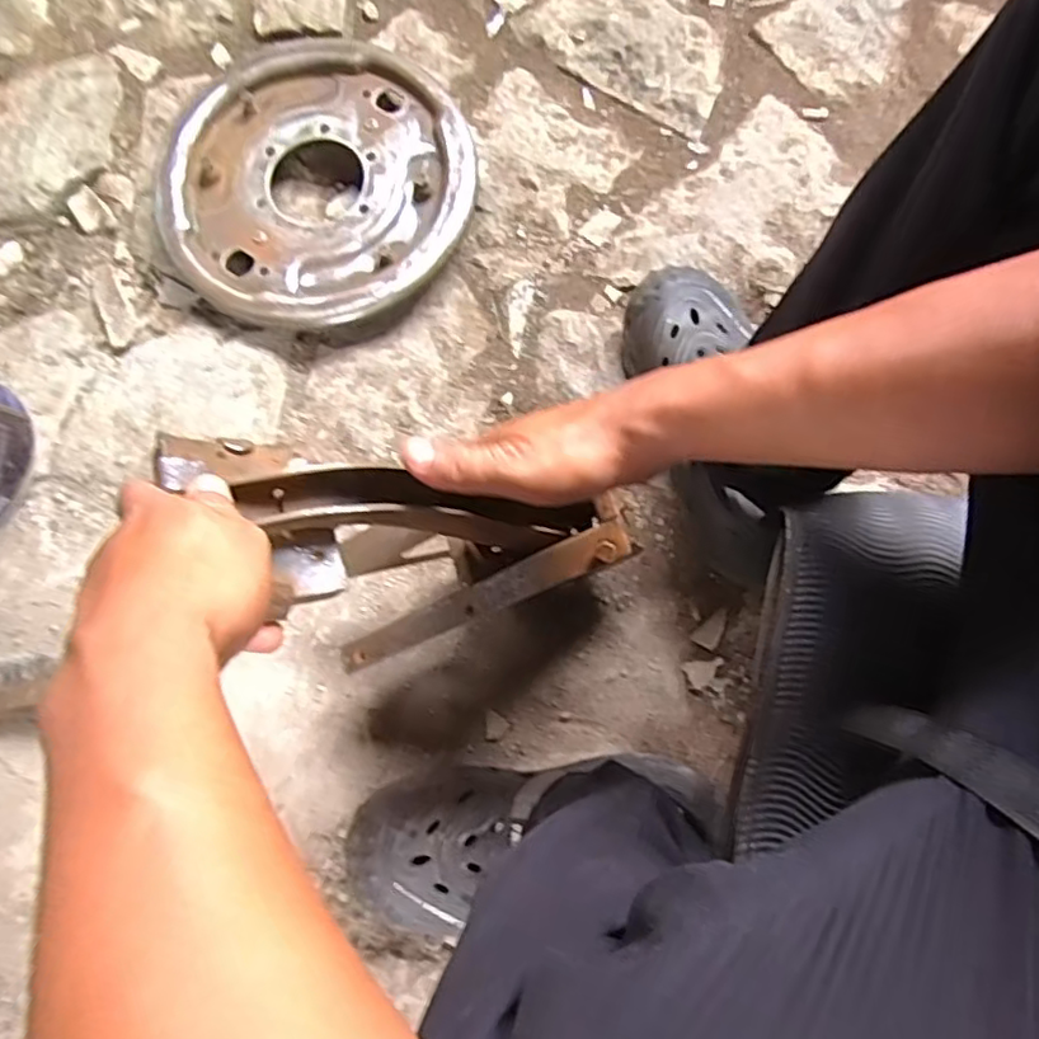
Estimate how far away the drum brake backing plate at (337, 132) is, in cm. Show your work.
Endpoints: (156, 179), (478, 179)
Physical span ≈ 31.0 cm
Apparent span = 478 - 156 = 322 px
Focal length ≈ 740 px
Depth = focal length · physical span / apparent span = 740 · 31.0 / 322 = 71.2 cm
